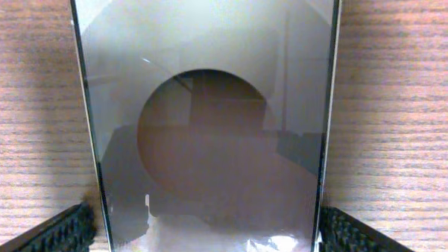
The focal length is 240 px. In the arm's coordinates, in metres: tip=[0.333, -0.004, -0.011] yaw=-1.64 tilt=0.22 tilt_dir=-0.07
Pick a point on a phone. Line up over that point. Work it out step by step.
Phone: pixel (209, 150)
Going straight down, the gripper lands at: (208, 220)
Gap right in the picture ~ 0.000 m
Gap up in the picture ~ 0.029 m
Picture right, in the arm's axes = (cos(yaw), sin(yaw)) = (cos(-1.64), sin(-1.64)) = (-0.069, -0.998)
Picture up, in the arm's axes = (-sin(yaw), cos(yaw)) = (0.998, -0.069)
Move = gap right * picture right + gap up * picture up = 0.000 * (-0.069, -0.998) + 0.029 * (0.998, -0.069) = (0.029, -0.002) m
Target = tip + move = (0.333, -0.004) + (0.029, -0.002) = (0.362, -0.006) m
Length of the move = sqrt(0.029**2 + (-0.002)**2) = 0.029 m
Lined up already (within 0.02 m)? 0.029 >= 0.02, so no
